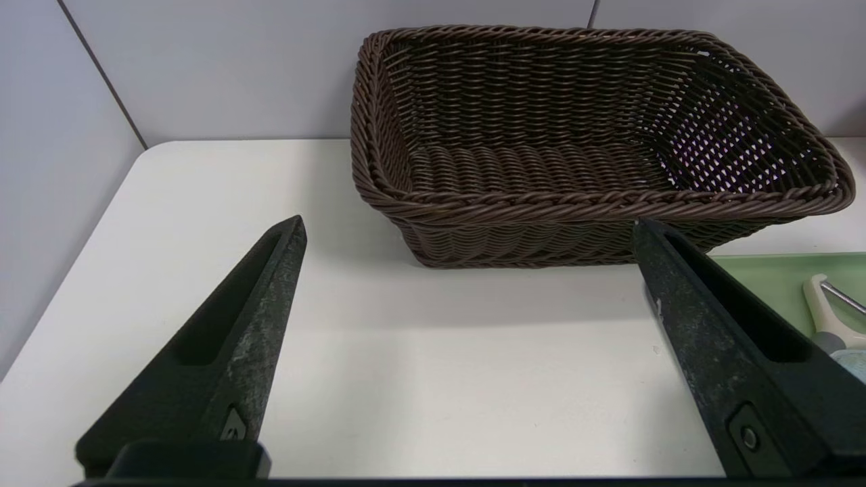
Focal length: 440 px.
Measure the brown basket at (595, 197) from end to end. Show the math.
True size ≈ 29.3 cm
Edges: (351, 147), (831, 143)
Size in pixels = √((831 − 351)² + (147 − 143)²) = 480 px
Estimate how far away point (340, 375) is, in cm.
27.2
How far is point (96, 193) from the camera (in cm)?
35.3
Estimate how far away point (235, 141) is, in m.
0.419
